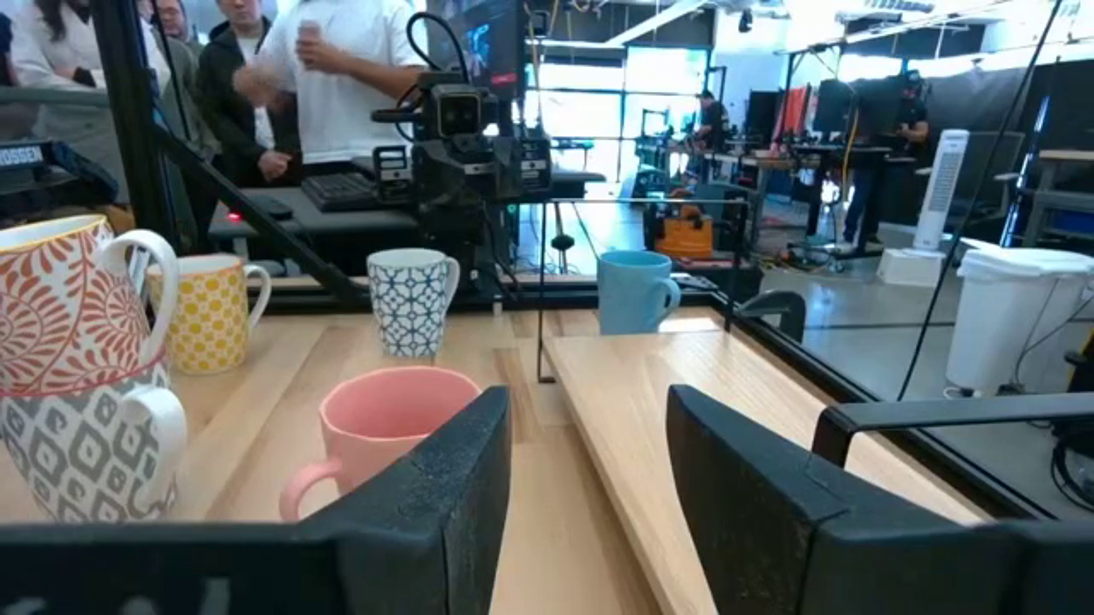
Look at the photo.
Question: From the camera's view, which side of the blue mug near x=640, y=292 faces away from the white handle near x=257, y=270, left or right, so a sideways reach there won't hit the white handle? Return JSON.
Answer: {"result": "right"}

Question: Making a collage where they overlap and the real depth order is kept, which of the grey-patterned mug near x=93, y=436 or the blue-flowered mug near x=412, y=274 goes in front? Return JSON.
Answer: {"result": "the grey-patterned mug"}

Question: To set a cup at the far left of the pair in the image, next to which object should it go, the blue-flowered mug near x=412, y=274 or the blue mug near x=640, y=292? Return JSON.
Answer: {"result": "the blue-flowered mug"}

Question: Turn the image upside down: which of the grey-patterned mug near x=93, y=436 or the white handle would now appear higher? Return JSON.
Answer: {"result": "the grey-patterned mug"}

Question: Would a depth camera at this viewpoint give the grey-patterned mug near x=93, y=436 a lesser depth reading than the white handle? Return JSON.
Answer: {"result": "yes"}

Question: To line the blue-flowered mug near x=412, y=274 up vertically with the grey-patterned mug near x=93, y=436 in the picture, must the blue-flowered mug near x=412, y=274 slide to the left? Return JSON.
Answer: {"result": "yes"}

